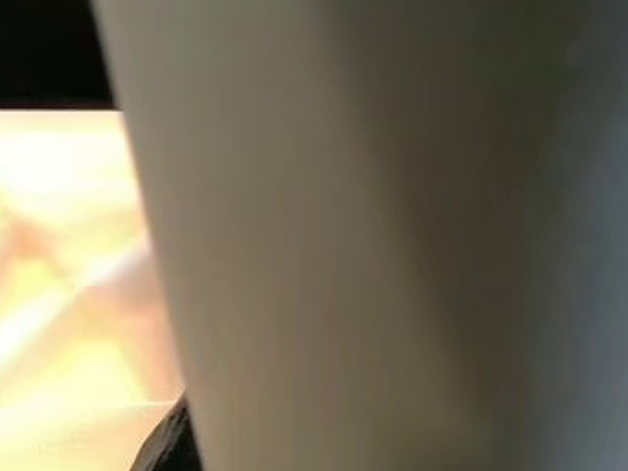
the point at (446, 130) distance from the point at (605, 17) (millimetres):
19
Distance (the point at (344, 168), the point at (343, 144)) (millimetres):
3
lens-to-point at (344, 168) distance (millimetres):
67
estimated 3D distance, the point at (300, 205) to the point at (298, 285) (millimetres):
10
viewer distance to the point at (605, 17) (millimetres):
59
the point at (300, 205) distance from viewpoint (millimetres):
72
